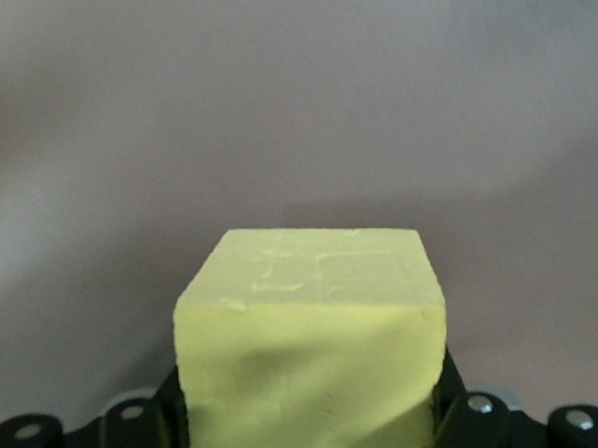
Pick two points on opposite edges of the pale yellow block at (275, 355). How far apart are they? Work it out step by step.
Physical size: about 6.1 cm
Endpoints: (177, 355), (443, 355)
Size in the image = 443 - 177 = 266 px
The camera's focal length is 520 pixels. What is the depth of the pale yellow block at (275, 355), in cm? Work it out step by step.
Distance from the camera = focal length * physical size / size in the image = 520 * 6.1 / 266 = 11.9 cm
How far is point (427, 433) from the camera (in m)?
0.12
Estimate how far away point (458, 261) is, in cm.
20.2
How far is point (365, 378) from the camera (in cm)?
12.1
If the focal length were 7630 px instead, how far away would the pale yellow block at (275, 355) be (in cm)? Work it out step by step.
Distance from the camera = focal length * physical size / size in the image = 7630 * 6.1 / 266 = 175.0 cm
